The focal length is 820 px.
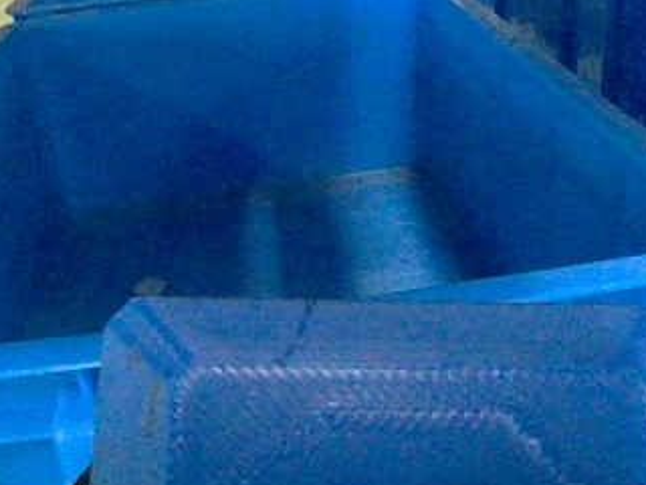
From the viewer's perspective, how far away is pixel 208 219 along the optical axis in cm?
62.7

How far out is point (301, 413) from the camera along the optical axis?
0.195 ft

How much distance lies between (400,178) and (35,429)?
0.453 m

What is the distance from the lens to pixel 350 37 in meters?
0.613

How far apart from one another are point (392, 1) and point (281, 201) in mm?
171

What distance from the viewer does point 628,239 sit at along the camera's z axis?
311 mm

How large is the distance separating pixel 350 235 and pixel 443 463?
53.1 cm

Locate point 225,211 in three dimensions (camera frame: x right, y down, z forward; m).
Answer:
(-0.077, -0.024, 0.634)

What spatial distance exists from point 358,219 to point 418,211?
4.5 centimetres

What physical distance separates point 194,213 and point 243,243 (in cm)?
6.1

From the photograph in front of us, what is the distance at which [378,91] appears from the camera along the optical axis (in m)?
0.632

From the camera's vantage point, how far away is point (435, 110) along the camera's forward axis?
1.922 ft

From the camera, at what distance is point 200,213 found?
24.97 inches

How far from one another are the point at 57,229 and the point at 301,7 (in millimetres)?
248

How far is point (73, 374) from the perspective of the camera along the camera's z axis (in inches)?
8.57

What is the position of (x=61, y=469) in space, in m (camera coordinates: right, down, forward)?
(-0.073, 0.063, 0.224)

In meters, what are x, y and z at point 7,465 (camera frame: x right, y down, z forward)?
(-0.094, 0.066, 0.238)

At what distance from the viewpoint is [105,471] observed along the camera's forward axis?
2.47 inches
